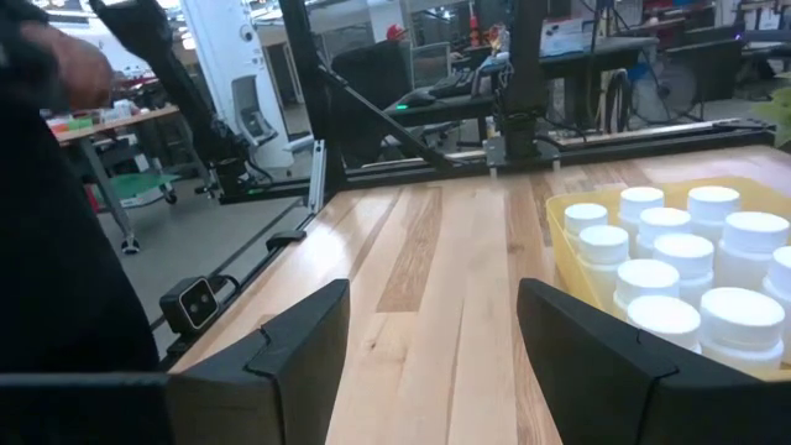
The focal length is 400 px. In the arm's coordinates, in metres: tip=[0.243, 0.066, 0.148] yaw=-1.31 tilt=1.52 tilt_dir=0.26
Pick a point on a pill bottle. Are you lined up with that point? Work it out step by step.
Pill bottle: at (660, 314)
Going straight down, the gripper lands: below the picture
Gap right in the picture ~ 0.126 m
Gap up in the picture ~ 0.094 m
Picture right, in the arm's axes = (cos(yaw), sin(yaw)) = (cos(-1.31), sin(-1.31)) = (0.258, -0.966)
Picture up, in the arm's axes = (-sin(yaw), cos(yaw)) = (0.966, 0.258)
Move = gap right * picture right + gap up * picture up = 0.126 * (0.258, -0.966) + 0.094 * (0.966, 0.258) = (0.123, -0.097) m
Goal = tip + move = (0.243, 0.066) + (0.123, -0.097) = (0.366, -0.031) m
Distance to move = sqrt(0.123**2 + (-0.097)**2) = 0.157 m
Lined up (within 0.02 m)? 0.157 >= 0.02, so no
